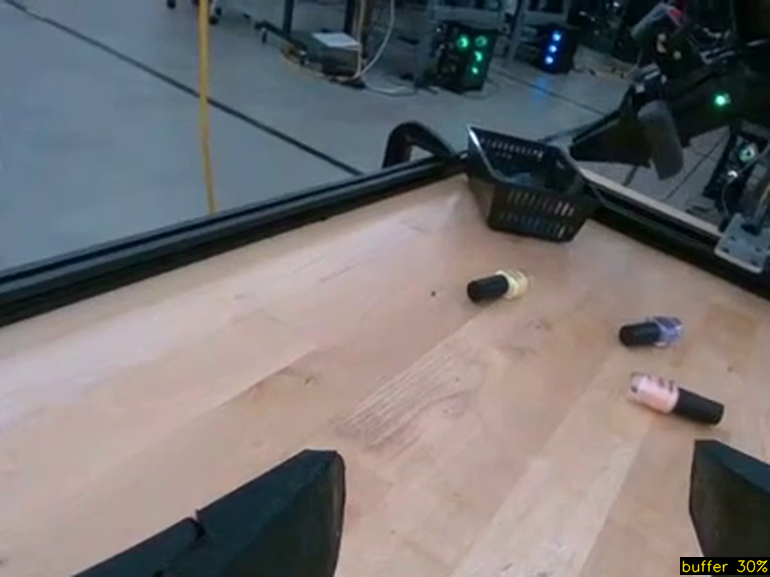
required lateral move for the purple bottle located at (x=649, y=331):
Right
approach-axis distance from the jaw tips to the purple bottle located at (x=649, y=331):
14.0 in
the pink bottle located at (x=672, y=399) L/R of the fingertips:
Right
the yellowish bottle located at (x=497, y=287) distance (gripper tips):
14.4 in
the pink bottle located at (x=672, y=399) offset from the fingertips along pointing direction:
10.8 in
